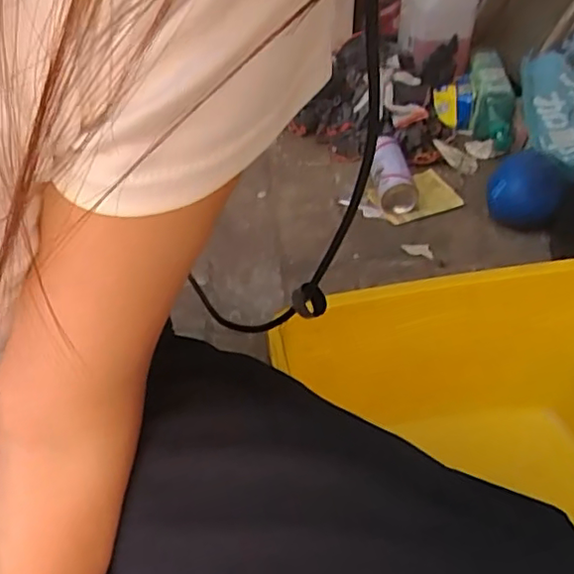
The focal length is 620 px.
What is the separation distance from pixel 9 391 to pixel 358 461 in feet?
0.619

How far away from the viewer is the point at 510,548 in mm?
249

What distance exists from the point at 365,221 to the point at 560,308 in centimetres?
48.8

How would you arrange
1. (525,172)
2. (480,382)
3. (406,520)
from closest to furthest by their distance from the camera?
(406,520)
(480,382)
(525,172)

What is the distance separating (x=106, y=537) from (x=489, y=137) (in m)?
1.177

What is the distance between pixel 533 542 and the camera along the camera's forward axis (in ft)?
0.828

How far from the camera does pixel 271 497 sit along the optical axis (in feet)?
0.993

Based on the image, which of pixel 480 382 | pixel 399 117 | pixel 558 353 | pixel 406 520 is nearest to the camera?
pixel 406 520

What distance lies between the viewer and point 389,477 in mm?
286

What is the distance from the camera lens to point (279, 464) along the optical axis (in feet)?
1.006

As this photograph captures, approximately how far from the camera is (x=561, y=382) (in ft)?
2.342

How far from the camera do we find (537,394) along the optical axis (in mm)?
738

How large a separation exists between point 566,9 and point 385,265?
708mm

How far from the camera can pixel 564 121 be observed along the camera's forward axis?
1199 millimetres

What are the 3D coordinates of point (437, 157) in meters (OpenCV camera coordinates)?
(0.296, -0.255, 1.270)

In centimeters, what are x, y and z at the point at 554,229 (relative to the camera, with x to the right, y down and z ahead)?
(45.8, -9.6, 111.2)

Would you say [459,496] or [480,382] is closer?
[459,496]

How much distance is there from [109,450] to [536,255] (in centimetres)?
99.1

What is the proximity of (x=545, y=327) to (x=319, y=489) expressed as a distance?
51.5cm

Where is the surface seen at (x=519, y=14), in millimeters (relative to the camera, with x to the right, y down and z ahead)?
(485, -569, 1379)

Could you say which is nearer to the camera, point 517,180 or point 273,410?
point 273,410

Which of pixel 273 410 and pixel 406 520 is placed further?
pixel 273 410

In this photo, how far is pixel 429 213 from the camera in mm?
1181
